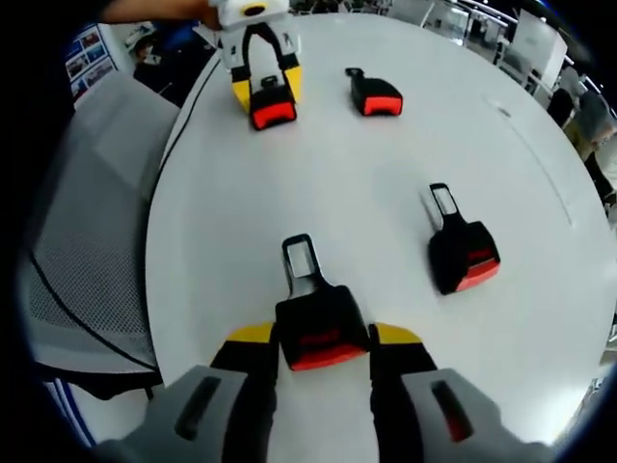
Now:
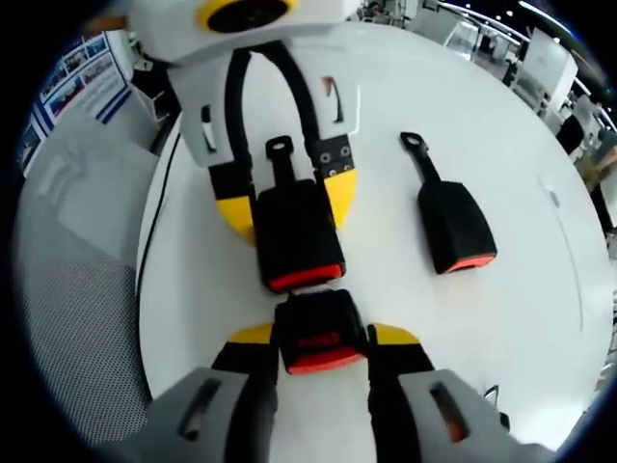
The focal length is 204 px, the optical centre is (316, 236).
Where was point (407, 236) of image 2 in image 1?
[342, 105]
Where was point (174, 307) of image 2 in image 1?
[190, 163]
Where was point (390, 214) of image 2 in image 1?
[332, 98]
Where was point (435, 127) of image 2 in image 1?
[376, 66]
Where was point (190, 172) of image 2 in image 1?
[207, 105]
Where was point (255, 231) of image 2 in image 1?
[249, 103]
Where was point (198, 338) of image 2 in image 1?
[203, 172]
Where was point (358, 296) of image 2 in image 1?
[309, 128]
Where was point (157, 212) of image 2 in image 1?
[182, 128]
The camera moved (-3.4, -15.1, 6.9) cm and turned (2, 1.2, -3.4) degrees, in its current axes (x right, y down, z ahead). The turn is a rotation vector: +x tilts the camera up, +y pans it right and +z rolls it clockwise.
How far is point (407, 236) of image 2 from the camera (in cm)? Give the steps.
Same point in image 1: (342, 105)
Lens distortion: too large to triangulate
Depth by eye: about 14.9 cm
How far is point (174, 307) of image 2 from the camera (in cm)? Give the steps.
Same point in image 1: (190, 163)
Lens distortion: too large to triangulate
Depth by eye: about 13.4 cm
